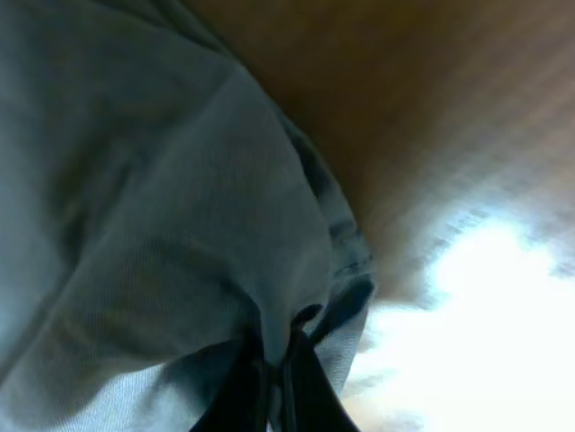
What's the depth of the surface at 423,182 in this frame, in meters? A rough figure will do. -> In this image, the depth of the surface at 423,182 is roughly 0.09 m.
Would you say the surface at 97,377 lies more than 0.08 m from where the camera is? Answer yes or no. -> yes
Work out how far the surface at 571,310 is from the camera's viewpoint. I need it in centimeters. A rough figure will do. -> The surface at 571,310 has a depth from the camera of 9 cm.
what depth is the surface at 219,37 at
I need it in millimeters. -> The distance from the camera to the surface at 219,37 is 78 mm.
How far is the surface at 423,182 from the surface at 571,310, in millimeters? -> The surface at 423,182 and the surface at 571,310 sit about 44 mm from each other.
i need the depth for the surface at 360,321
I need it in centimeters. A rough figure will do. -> The camera is separated from the surface at 360,321 by 10 cm.
